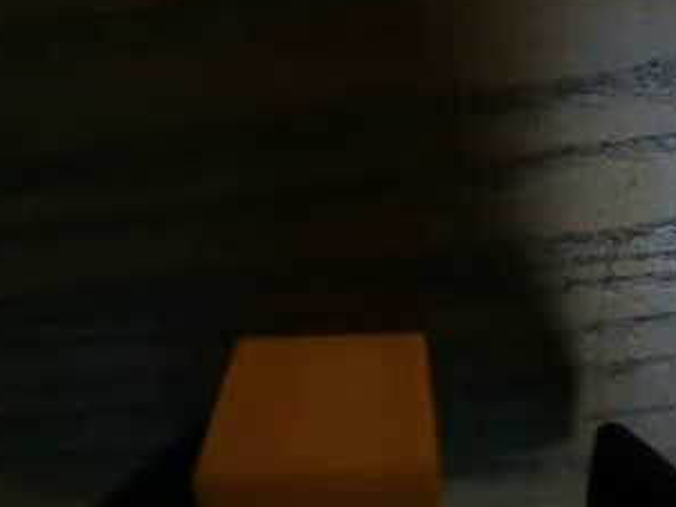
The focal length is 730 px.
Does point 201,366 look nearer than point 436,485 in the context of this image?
No

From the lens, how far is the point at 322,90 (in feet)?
0.28

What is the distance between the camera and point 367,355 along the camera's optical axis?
0.09m

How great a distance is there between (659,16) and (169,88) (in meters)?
0.06

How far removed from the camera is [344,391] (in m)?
0.08

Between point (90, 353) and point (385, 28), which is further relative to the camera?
point (90, 353)

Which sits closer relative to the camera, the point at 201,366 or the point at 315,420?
the point at 315,420

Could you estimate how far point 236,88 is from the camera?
0.09m

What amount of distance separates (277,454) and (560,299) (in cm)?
4.3

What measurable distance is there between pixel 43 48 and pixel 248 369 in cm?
4.4

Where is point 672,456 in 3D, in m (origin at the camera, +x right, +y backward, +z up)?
(0.049, -0.105, -0.030)

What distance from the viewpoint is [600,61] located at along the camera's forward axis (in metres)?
0.08

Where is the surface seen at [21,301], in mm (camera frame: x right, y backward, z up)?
(-41, -99, -6)

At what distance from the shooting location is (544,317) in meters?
0.10

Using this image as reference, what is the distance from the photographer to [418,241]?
0.303ft

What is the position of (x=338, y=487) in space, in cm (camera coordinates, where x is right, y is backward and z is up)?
(0.0, -7.1, -2.2)

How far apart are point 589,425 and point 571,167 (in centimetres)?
3.9

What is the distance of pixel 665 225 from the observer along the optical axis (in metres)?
0.09

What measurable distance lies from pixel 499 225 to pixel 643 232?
0.74 inches

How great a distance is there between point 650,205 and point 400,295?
34mm

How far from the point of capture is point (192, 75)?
85mm
